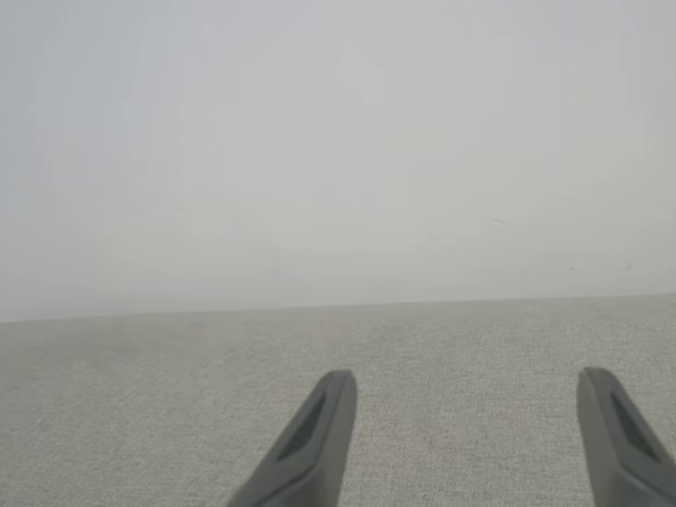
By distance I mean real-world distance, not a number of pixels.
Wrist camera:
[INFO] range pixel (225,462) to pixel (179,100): 17.8 in
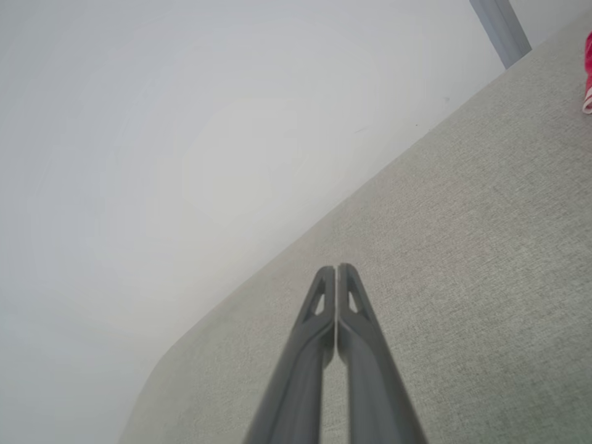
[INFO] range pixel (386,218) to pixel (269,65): 13.2 in
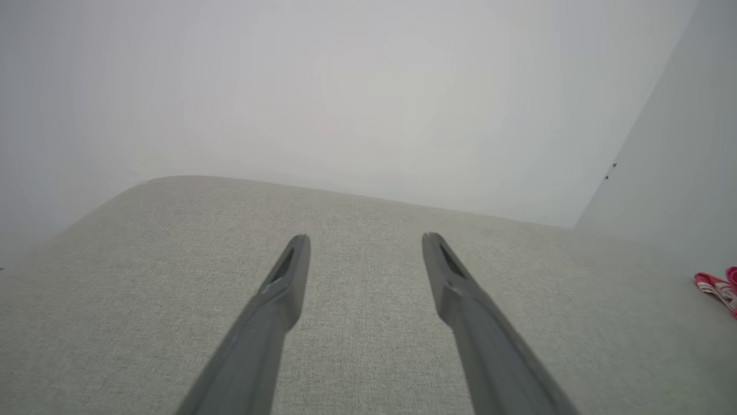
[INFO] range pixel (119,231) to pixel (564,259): 23.7 in
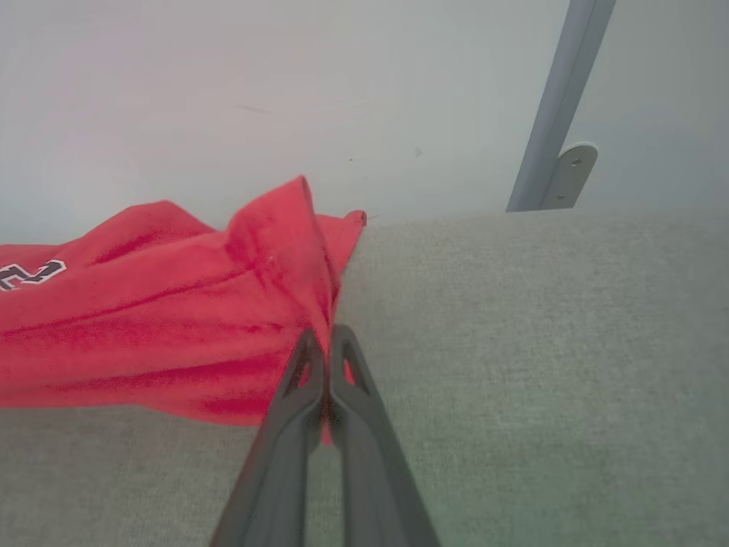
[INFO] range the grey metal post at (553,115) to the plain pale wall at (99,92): 17.1 in
